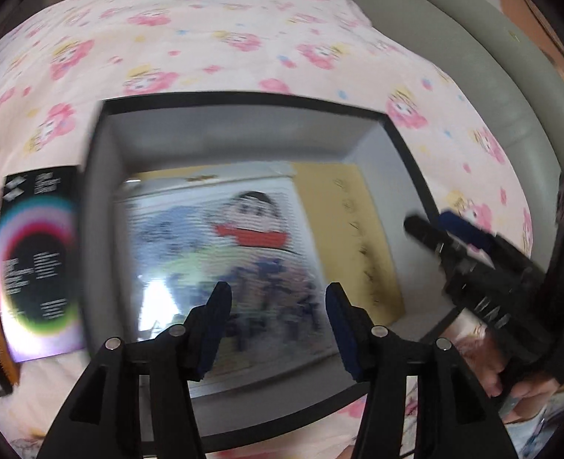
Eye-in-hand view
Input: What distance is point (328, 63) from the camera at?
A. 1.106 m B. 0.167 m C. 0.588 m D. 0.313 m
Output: D
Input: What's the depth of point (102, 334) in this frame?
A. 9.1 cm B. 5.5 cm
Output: A
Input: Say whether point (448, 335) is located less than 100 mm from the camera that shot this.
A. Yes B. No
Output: B
